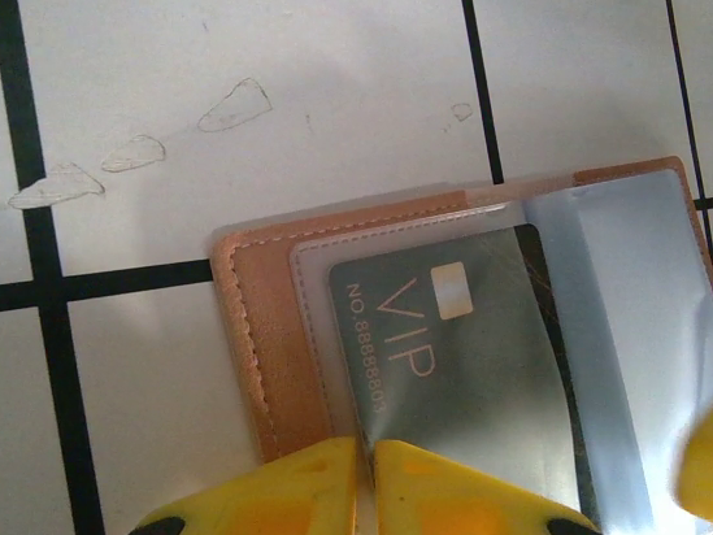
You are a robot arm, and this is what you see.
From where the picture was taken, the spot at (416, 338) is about 0.102 m away.
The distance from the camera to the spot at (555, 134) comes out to 0.142 m.
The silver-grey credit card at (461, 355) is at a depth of 0.106 m.
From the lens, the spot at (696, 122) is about 0.183 m away.
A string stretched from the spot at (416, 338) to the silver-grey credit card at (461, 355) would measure 0.012 m.
